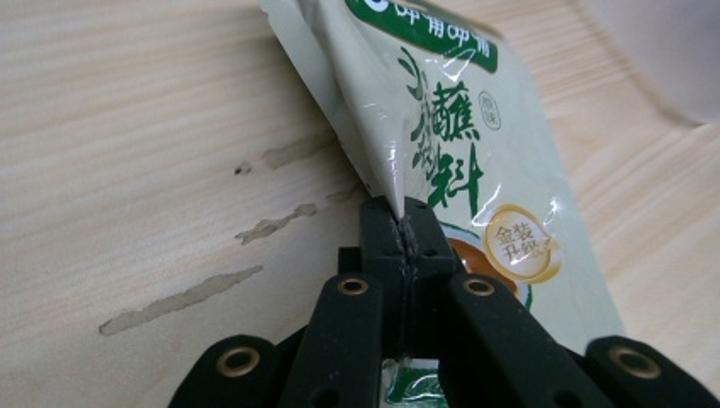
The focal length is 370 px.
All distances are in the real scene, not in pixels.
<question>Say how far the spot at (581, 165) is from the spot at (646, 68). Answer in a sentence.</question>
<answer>The spot at (581, 165) and the spot at (646, 68) sit about 3.4in from each other.</answer>
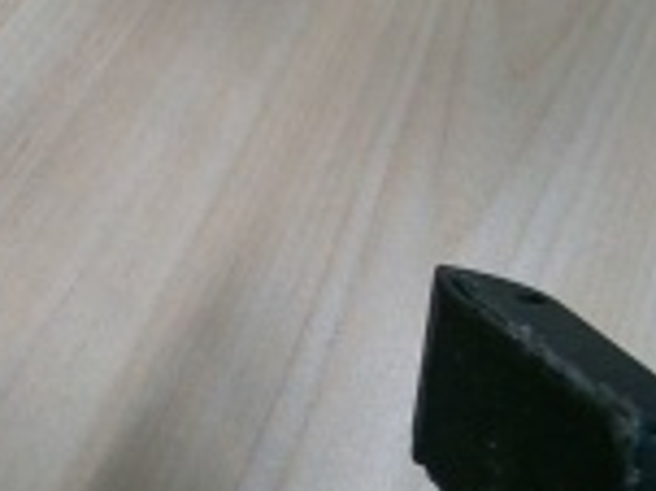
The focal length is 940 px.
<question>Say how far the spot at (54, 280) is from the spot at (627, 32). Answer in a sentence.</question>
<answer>The spot at (54, 280) and the spot at (627, 32) sit about 5.0in from each other.</answer>
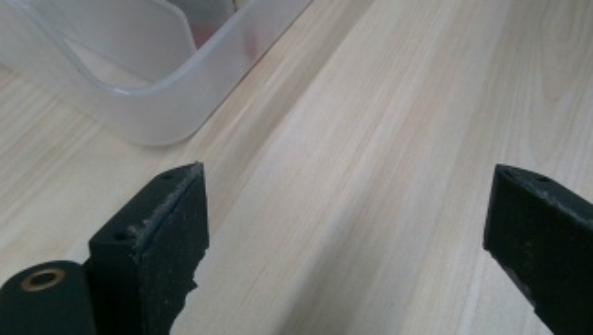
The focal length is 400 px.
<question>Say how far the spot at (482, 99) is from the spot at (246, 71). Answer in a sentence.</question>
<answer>The spot at (482, 99) and the spot at (246, 71) sit about 4.9in from each other.</answer>
